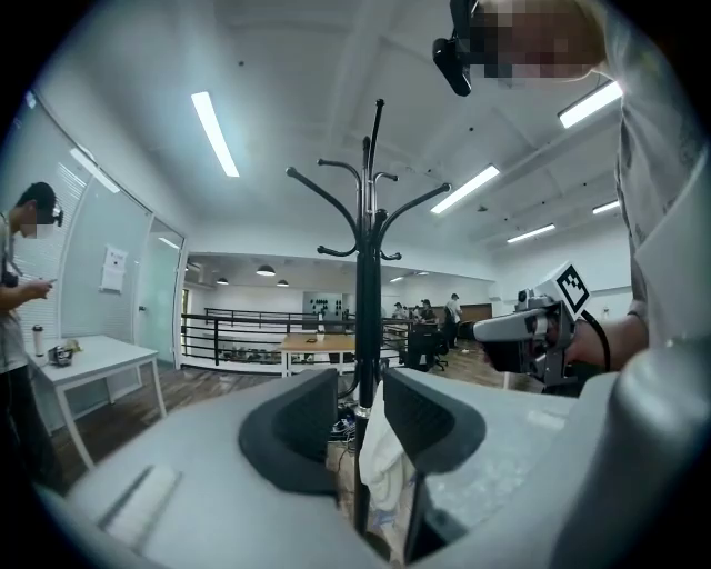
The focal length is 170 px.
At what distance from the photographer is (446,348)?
2979 mm

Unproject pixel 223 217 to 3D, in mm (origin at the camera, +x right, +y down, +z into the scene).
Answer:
(-2433, -1280, 2449)

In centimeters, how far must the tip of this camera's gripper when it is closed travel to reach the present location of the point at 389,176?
61.2

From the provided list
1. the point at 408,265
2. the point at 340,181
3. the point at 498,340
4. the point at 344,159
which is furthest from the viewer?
the point at 408,265

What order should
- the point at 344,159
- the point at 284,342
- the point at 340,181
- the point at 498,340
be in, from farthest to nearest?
the point at 340,181
the point at 344,159
the point at 284,342
the point at 498,340

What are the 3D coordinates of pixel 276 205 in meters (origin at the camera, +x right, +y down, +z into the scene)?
(-1.523, -1.547, 2.782)

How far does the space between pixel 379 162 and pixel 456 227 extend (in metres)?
2.582

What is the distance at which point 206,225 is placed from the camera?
233.0 cm

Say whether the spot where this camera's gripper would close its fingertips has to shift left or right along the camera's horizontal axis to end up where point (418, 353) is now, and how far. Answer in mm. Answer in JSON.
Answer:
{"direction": "right", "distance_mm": 840}

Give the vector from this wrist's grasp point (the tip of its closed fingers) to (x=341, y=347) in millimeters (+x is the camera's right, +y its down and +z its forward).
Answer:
(-200, 693, 1889)

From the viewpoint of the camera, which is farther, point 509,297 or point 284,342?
point 509,297

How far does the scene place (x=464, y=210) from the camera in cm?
312.0

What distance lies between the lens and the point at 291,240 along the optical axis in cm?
281.4

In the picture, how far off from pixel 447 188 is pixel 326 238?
287.7 cm

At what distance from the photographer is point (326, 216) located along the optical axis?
3043 mm

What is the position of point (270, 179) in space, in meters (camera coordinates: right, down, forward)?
(-1.550, -1.932, 2.497)

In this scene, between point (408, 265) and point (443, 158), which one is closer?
point (443, 158)

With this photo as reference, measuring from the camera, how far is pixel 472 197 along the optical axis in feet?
8.893

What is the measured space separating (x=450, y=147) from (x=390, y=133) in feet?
3.084

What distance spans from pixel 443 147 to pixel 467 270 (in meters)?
3.185

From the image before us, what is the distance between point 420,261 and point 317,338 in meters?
2.736

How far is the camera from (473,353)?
3708mm

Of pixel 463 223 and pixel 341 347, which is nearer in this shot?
pixel 341 347

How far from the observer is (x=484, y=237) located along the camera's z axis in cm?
393.6

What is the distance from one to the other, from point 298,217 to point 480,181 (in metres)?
2.925

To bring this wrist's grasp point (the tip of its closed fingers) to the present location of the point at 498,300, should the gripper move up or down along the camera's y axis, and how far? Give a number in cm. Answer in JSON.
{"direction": "down", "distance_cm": 36.3}

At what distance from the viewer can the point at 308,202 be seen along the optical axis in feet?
9.912
